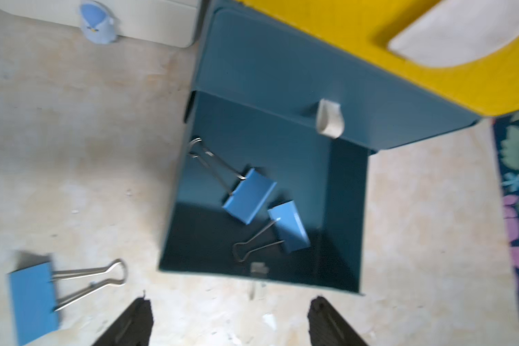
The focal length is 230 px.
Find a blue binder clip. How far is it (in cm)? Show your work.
Position in the image: (284, 217)
Edges: (232, 246), (302, 223)
Span in pixels = sqrt((302 - 232)^2 + (246 - 223)^2) = 74 px
Real span: about 8.2 cm
Distance = focal length * real span / span in pixels = 230 * 8.2 / 74 = 25.5 cm
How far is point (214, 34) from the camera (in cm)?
12.1
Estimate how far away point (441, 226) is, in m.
0.350
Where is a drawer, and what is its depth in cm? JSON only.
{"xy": [266, 67], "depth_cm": 13.9}
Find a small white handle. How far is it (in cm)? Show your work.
Position in the image: (330, 124)
Edges: (316, 116), (343, 121)
Span in pixels = sqrt((343 - 316)^2 + (121 - 116)^2) = 27 px
Real span: about 1.8 cm
Distance = focal length * real span / span in pixels = 230 * 1.8 / 27 = 15.3 cm
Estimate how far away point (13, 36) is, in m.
0.208
